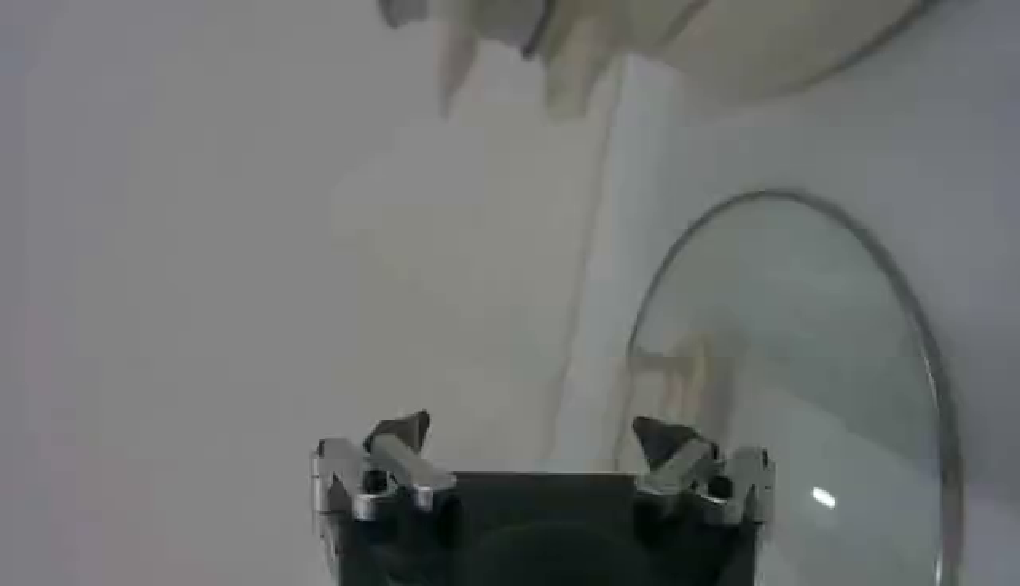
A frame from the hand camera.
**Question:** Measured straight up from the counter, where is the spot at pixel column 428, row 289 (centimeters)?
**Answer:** About 17.6 cm.

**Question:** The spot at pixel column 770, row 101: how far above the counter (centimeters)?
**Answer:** About 0.0 cm.

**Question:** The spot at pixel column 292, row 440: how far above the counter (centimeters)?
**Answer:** About 30.9 cm.

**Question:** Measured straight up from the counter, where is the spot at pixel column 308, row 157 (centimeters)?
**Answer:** About 31.6 cm.

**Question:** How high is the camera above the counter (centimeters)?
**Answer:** About 19.0 cm.

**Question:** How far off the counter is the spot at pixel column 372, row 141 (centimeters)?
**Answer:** About 25.3 cm.

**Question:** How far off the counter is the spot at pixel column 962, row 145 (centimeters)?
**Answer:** About 0.0 cm.

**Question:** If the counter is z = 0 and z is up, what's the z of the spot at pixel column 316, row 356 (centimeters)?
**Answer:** About 29.0 cm.

